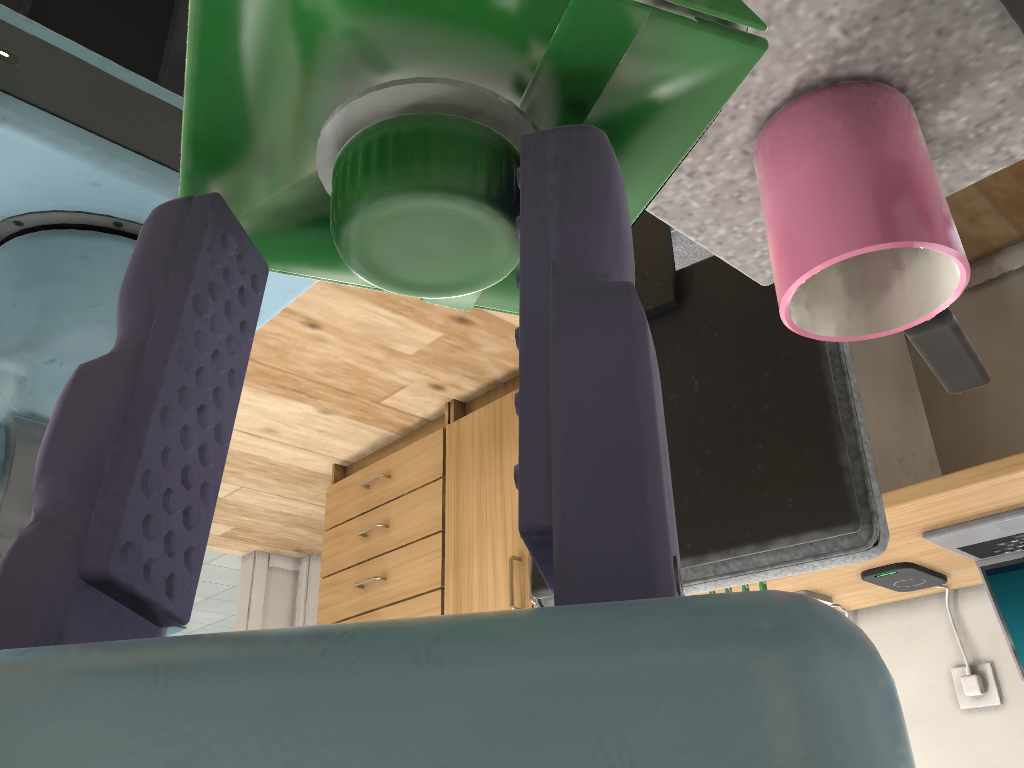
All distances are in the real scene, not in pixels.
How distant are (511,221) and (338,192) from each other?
0.074 feet

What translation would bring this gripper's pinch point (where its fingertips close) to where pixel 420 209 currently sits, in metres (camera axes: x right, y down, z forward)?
(-0.013, 0.005, -0.007)

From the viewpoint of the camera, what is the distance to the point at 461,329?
2.342m

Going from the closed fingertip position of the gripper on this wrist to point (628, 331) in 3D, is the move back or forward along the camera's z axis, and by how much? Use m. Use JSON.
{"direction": "back", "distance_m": 0.029}

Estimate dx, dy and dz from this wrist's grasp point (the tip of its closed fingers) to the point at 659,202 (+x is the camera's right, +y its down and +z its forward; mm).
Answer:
(78, -72, 361)

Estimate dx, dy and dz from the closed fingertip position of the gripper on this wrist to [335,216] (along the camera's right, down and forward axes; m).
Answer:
(-0.025, 0.005, -0.004)

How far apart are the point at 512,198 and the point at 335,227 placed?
0.023 m

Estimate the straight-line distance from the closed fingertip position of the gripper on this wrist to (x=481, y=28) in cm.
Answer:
2.1

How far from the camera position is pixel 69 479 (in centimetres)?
9.4

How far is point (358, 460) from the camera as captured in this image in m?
3.117

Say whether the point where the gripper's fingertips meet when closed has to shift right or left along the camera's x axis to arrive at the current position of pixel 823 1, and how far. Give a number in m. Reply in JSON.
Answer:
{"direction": "right", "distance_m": 0.127}

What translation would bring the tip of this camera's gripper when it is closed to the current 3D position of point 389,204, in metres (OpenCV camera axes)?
(-0.017, 0.005, -0.009)

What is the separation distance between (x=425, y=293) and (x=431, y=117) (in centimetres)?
2.6

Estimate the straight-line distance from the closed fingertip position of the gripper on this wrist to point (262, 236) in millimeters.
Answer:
46

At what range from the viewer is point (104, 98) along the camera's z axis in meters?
0.512

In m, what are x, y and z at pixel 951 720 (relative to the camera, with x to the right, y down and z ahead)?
(0.937, 0.717, 1.867)

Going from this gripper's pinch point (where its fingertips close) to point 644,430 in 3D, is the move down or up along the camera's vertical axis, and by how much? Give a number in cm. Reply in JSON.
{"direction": "down", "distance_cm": 3.1}

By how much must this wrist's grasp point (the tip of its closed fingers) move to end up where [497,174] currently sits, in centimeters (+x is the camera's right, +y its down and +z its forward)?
(-0.4, 0.1, -0.7)

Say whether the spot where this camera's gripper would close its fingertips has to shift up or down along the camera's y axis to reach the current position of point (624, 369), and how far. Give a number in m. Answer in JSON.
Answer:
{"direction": "down", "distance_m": 0.025}

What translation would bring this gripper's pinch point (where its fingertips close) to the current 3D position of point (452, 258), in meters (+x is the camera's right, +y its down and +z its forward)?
(-0.010, 0.010, 0.002)
